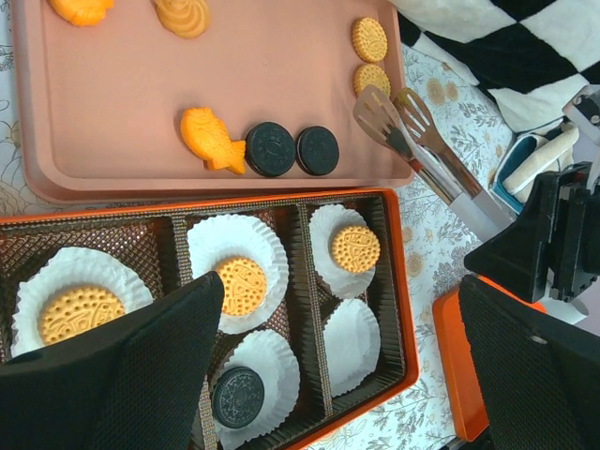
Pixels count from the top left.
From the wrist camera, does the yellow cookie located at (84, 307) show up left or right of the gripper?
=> From what I can see, left.
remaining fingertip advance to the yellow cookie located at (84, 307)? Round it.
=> 5cm along the approach axis.
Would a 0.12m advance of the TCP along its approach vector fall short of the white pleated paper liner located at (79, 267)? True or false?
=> False
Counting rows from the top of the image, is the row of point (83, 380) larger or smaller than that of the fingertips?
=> The row number is larger for point (83, 380).
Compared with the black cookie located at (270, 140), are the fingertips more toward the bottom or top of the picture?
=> The fingertips are nearer the bottom of the picture than the black cookie located at (270, 140).
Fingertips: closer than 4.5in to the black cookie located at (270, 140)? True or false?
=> False
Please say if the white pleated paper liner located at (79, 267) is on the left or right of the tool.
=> My answer: left.
